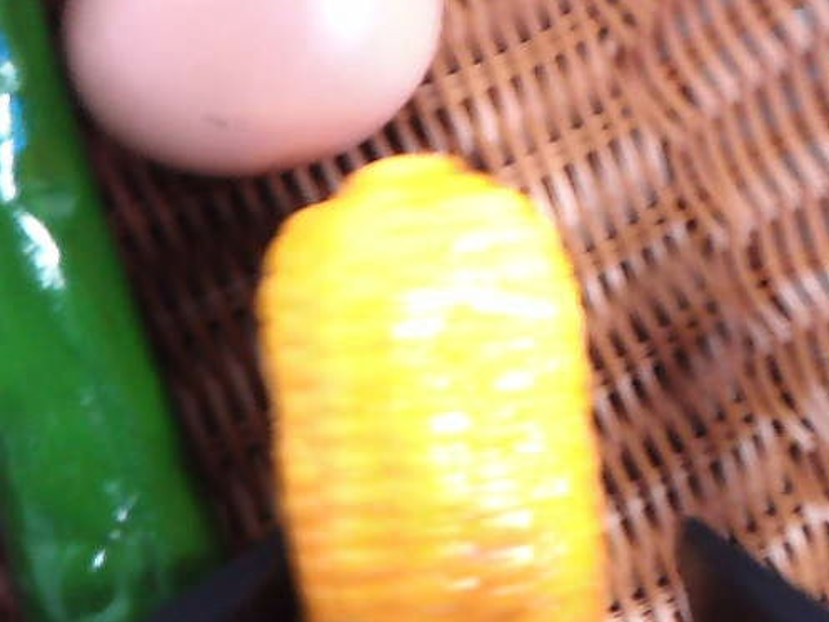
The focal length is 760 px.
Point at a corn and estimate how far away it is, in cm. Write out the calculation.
Position in the image: (419, 309)
Opposite edges: (278, 477), (592, 448)
Span in pixels = sqrt((592 - 278)^2 + (477 - 448)^2) = 315 px
Real span: about 4.0 cm
Distance = focal length * real span / span in pixels = 760 * 4.0 / 315 = 9.7 cm
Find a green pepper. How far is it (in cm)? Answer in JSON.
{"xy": [107, 532], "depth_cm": 11.3}
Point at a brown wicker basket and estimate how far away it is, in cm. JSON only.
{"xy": [764, 145], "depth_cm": 13.9}
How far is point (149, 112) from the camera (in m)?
0.12
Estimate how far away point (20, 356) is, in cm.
11.3
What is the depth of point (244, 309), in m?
0.14
